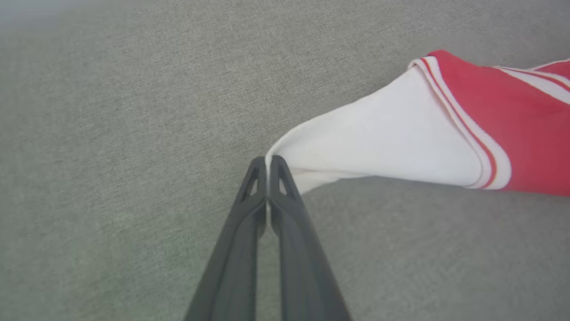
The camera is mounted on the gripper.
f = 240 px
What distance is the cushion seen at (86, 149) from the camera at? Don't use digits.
one hundred fifty-seven millimetres
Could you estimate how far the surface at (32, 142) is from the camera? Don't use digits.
one hundred fifty-six millimetres
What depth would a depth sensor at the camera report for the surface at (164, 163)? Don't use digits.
one hundred fifty-eight millimetres
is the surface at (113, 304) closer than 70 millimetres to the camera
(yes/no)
no
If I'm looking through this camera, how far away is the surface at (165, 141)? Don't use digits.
one hundred sixty-two millimetres
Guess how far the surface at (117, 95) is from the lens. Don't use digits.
one hundred seventy millimetres
